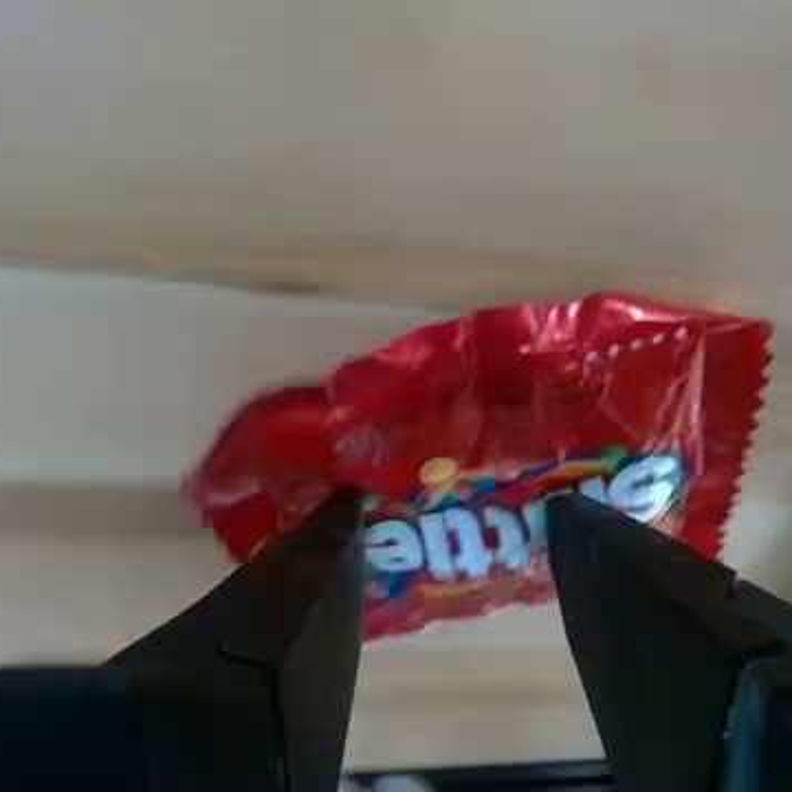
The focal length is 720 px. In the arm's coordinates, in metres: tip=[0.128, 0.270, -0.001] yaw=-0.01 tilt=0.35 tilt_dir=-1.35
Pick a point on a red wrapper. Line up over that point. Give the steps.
Red wrapper: at (533, 399)
Going straight down, the gripper lands at: (466, 490)
Gap right in the picture ≈ 0.009 m
Gap up in the picture ≈ 0.016 m
Picture right, in the arm's axes = (cos(yaw), sin(yaw)) = (cos(-0.01), sin(-0.01)) = (1.000, -0.010)
Picture up, in the arm's axes = (-sin(yaw), cos(yaw)) = (0.010, 1.000)
Move = gap right × picture right + gap up × picture up = 0.009 × (1.000, -0.010) + 0.016 × (0.010, 1.000) = (0.009, 0.016) m
Goal = tip + move = (0.128, 0.270) + (0.009, 0.016) = (0.137, 0.286) m
Distance to move = √(0.009² + 0.016²) = 0.018 m
Lined up already (within 0.02 m)? 0.018 < 0.02, so yes
